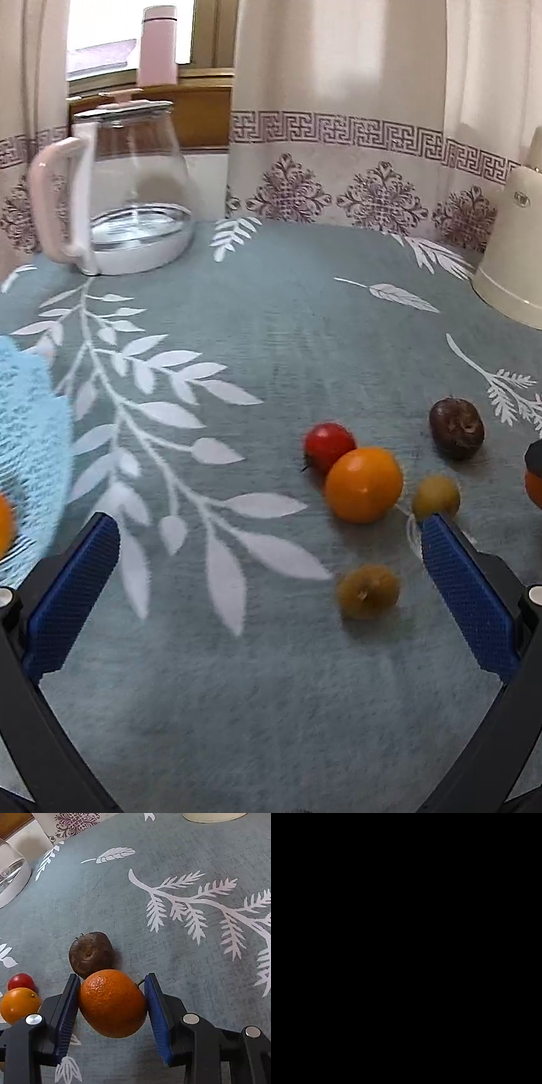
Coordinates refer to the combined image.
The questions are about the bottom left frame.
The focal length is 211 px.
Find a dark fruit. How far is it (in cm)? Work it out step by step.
Pixel: (91, 958)
Edge pixels: (69, 961), (112, 945)
Span in pixels = √((112 − 69)² + (961 − 945)²) = 46 px
Real span ≈ 4.0 cm
Depth = focal length × real span ÷ span in pixels = 211 × 4.0 ÷ 46 = 18.3 cm
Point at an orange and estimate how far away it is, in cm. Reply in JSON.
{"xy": [113, 1004], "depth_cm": 9.8}
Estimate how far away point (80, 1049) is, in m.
0.141
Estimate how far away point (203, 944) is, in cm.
15.0
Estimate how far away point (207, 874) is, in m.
0.194
